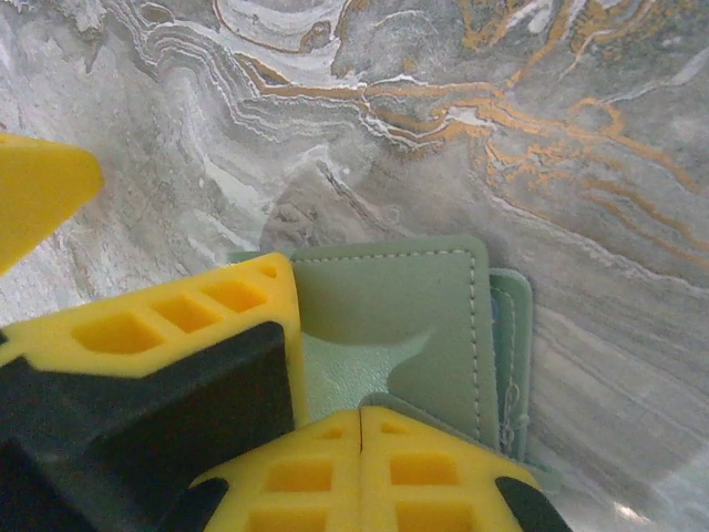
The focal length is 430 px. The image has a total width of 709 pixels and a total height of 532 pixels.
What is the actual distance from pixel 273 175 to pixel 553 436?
9.5cm

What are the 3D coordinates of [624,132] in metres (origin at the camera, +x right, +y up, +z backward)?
(0.050, 0.025, -0.080)

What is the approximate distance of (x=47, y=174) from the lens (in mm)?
141

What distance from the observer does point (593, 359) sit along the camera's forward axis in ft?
0.283

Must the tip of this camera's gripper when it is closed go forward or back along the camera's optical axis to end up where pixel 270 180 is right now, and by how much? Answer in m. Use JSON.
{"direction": "forward", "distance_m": 0.029}

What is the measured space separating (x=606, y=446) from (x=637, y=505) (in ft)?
0.041

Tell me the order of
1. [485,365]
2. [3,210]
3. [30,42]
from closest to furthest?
[485,365] < [3,210] < [30,42]

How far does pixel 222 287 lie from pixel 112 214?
10.3cm

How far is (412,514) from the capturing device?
0.059 m

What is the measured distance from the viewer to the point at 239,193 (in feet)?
0.422

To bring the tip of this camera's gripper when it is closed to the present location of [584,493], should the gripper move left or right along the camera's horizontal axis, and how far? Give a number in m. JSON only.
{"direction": "right", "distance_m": 0.047}

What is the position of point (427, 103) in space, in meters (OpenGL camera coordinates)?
(0.016, 0.037, -0.098)

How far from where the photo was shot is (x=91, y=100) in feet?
0.529

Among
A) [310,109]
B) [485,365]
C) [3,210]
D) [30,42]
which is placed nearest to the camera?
[485,365]

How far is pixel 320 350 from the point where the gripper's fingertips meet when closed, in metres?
0.025

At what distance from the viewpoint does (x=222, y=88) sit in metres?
0.128

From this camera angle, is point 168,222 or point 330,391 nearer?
point 330,391

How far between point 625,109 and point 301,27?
79mm

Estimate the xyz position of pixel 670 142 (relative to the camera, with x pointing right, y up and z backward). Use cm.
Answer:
(5.6, 2.2, -7.6)

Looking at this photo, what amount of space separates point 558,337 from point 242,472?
66mm

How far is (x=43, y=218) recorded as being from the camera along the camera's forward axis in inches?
5.75

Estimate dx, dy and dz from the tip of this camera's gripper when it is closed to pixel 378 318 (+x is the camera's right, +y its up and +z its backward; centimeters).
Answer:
(0.4, 2.3, -0.9)

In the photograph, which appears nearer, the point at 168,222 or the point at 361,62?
the point at 361,62

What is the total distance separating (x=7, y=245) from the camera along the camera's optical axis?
0.459 ft

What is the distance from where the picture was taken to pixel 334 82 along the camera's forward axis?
0.109 m

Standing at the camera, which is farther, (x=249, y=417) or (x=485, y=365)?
(x=485, y=365)

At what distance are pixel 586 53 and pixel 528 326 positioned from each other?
0.054 m
